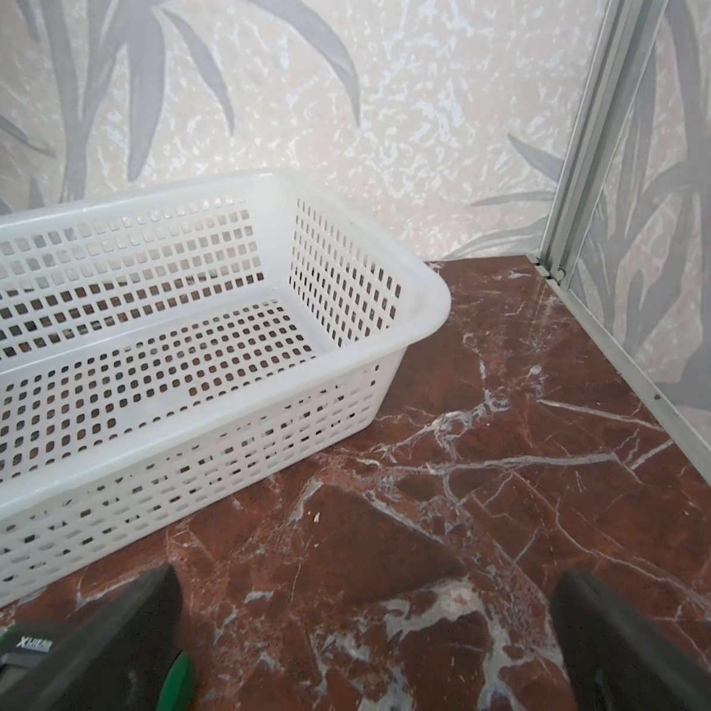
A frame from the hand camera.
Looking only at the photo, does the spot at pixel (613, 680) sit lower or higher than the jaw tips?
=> lower
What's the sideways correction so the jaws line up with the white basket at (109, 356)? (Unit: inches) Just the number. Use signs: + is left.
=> 8.5
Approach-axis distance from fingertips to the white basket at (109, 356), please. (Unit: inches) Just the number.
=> 9.3
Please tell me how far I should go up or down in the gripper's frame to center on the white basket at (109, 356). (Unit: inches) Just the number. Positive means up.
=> -2.4
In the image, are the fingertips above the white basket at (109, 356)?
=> no
